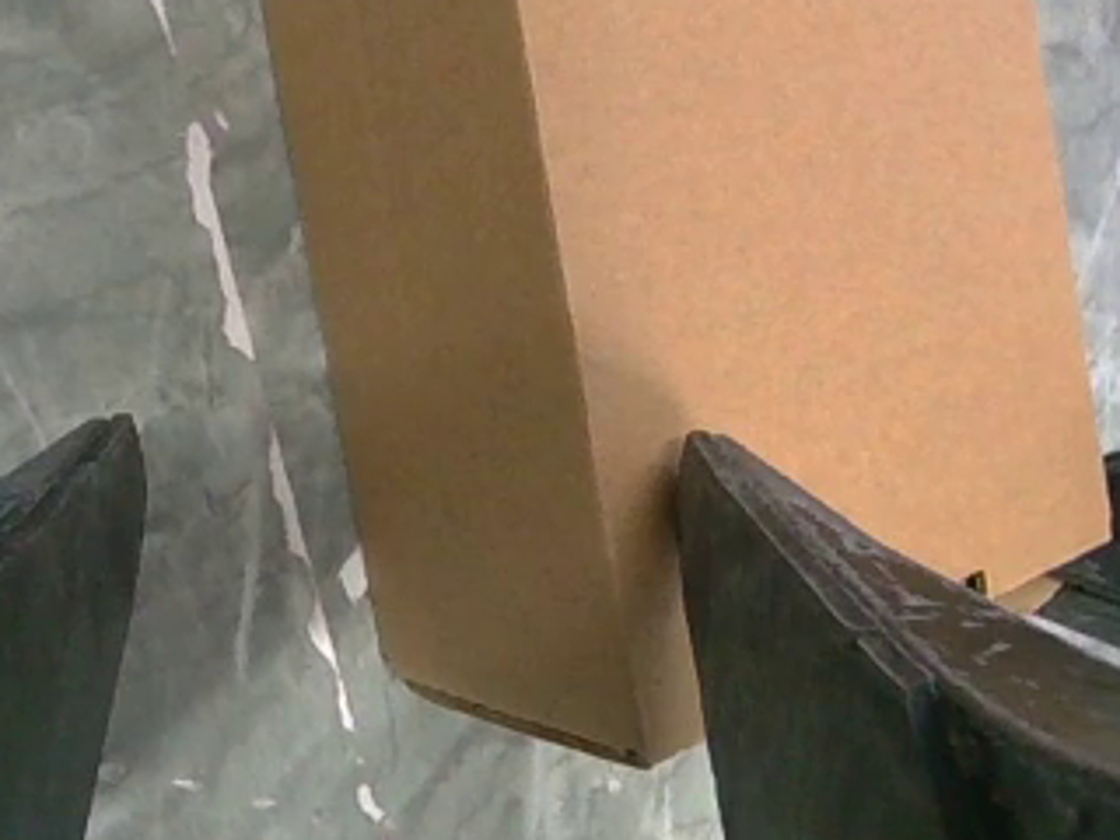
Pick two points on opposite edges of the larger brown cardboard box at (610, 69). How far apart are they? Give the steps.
Real size ~ 10.3 cm
Endpoints: (287, 121), (1030, 3)
Size in the image = sqrt((1030 - 287)**2 + (121 - 3)**2) = 752 px
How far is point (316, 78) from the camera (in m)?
0.175
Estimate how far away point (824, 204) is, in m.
0.165
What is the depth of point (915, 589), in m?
0.101
